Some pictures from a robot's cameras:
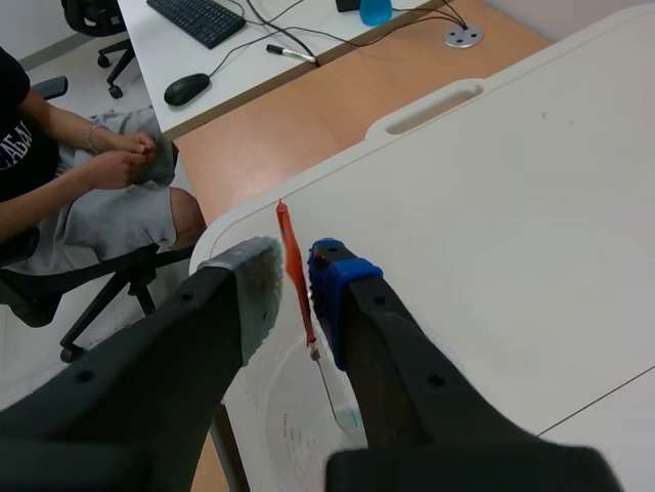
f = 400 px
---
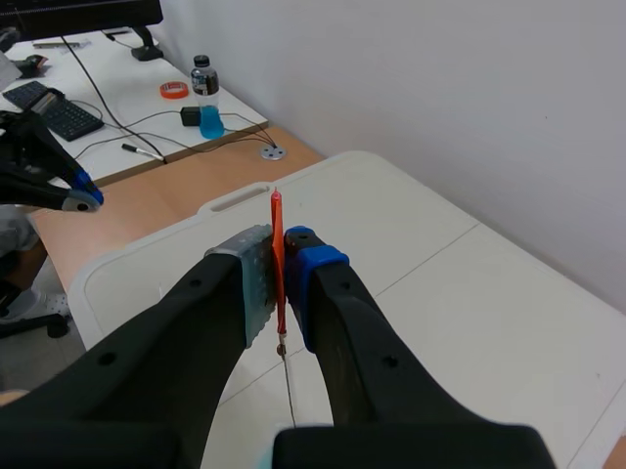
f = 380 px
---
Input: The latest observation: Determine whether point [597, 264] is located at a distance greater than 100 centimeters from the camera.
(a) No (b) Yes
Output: (a)
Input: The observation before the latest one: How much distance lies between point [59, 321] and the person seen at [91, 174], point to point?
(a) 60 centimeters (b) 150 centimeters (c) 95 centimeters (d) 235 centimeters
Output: (c)
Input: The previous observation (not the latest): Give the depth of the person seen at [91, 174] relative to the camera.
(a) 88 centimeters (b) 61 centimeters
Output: (a)
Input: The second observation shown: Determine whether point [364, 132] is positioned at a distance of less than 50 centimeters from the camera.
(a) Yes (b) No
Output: (b)
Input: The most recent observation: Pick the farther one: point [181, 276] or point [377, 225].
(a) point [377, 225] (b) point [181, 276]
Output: (a)
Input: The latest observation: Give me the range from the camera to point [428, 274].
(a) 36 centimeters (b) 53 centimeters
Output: (b)
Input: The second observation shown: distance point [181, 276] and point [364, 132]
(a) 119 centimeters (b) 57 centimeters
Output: (b)
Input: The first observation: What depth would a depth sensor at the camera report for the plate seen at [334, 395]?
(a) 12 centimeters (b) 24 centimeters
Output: (b)
